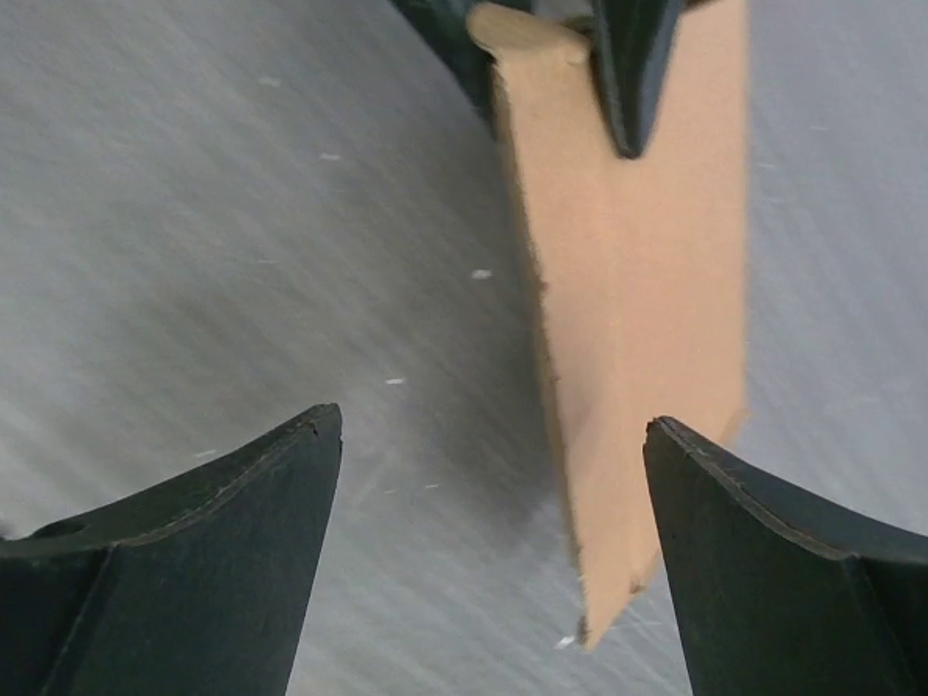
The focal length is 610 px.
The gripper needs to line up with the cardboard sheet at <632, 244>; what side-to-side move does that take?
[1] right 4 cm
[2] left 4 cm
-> [1] right 4 cm
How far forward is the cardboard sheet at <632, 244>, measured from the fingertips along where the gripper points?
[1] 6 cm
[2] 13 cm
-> [1] 6 cm
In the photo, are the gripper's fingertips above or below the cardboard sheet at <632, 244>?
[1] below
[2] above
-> [1] below
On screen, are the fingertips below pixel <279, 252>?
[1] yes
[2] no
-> [1] yes
